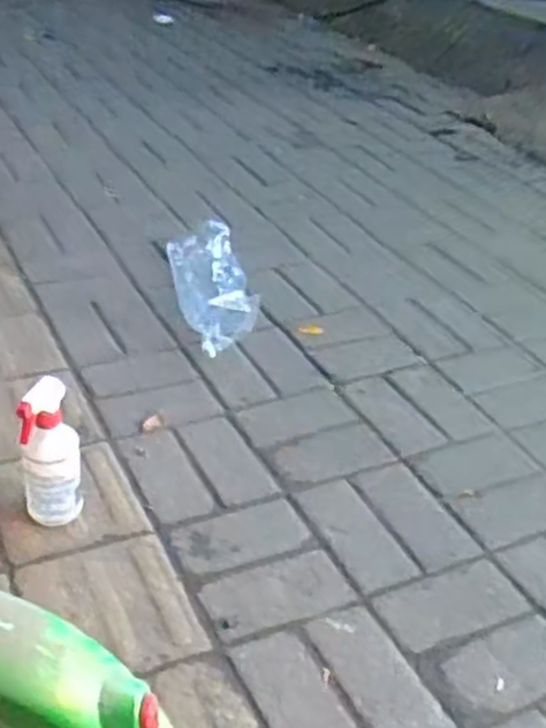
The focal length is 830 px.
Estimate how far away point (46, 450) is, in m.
1.009
